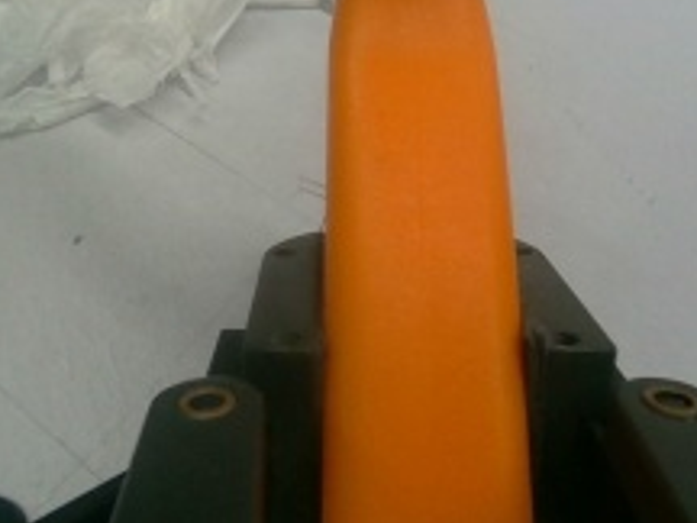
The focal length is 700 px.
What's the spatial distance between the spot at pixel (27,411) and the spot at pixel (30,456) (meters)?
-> 0.012m
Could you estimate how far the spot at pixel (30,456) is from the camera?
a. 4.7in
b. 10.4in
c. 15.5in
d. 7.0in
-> d.
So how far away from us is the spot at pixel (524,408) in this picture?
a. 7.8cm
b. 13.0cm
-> a.
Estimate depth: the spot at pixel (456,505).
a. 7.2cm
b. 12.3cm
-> a.
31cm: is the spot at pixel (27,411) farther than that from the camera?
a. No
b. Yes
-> a.
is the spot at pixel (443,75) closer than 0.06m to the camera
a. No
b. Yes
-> a.
